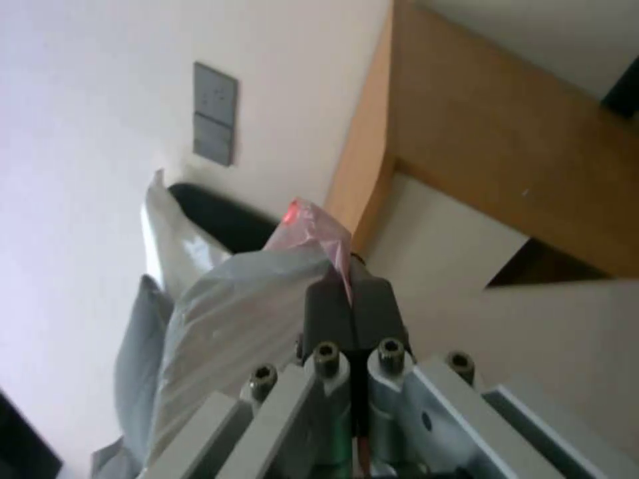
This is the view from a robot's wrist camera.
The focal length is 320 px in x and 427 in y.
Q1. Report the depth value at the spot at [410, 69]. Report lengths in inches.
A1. Close to 15 in.

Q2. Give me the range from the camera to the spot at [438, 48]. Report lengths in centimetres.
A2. The depth is 45 cm.

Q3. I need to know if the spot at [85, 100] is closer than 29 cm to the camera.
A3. Nope.

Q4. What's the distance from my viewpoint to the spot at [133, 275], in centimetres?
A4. Depth: 108 cm.

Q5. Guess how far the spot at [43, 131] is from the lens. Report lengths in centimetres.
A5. Close to 79 cm.

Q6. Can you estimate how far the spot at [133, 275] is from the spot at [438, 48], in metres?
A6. Somewhere around 1.06 m.

